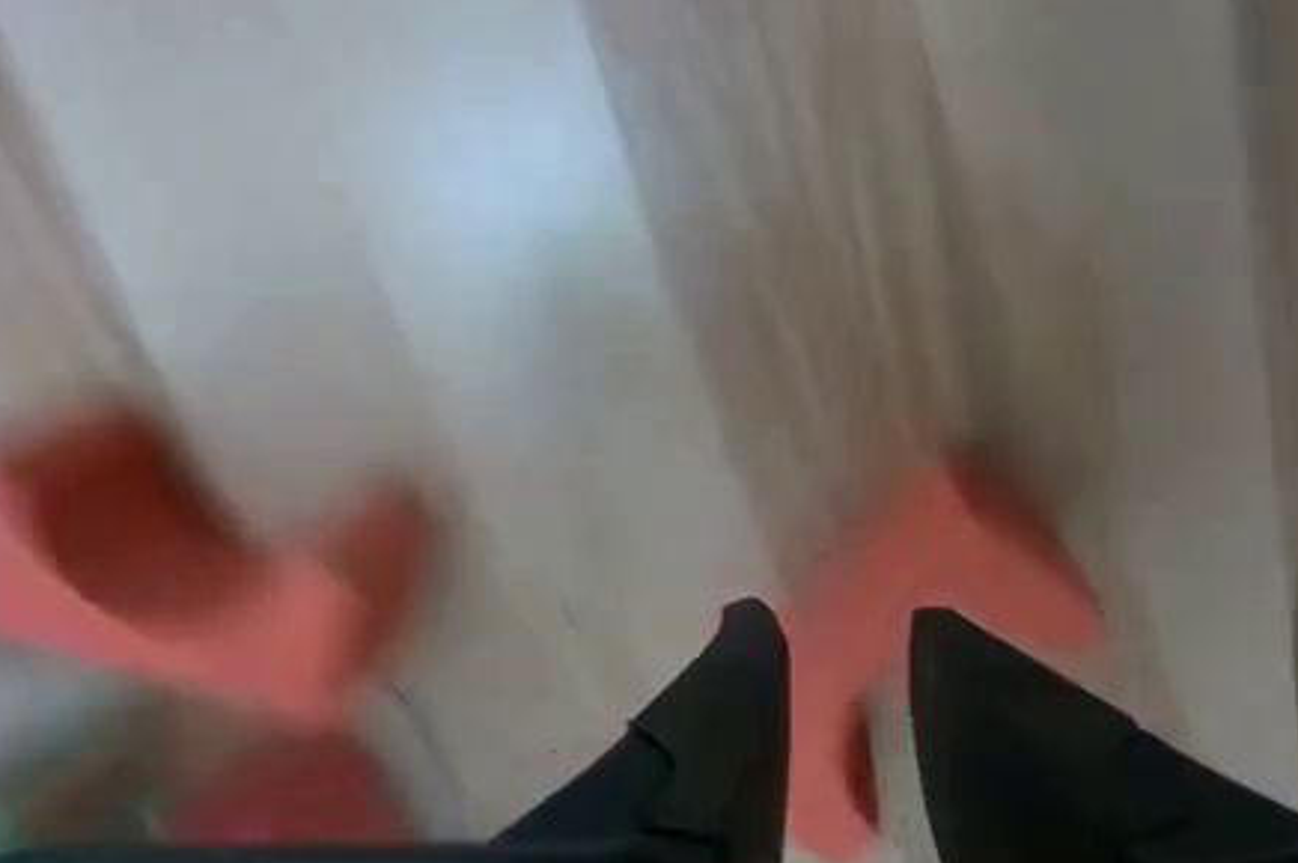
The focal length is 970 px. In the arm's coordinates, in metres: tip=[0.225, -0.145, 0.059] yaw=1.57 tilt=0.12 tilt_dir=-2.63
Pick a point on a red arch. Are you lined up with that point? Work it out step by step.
Red arch: pixel (153, 566)
Spot straight below the gripper: (836, 516)
Offset right in the picture ≈ -0.112 m
Offset up in the picture ≈ -0.005 m
Picture right, in the arm's axes = (cos(yaw), sin(yaw)) = (cos(1.57), sin(1.57)) = (0.001, 1.000)
Picture up, in the arm's axes = (-sin(yaw), cos(yaw)) = (-1.000, 0.001)
Move = offset right × picture right + offset up × picture up = -0.112 × (0.001, 1.000) + (-0.005) × (-1.000, 0.001) = (0.005, -0.112) m
New position = tip + move = (0.225, -0.145) + (0.005, -0.112) = (0.230, -0.257) m
Length of the move = √(0.005² + (-0.112)²) = 0.112 m
Lined up (within 0.02 m)? 0.112 ≥ 0.02, so no
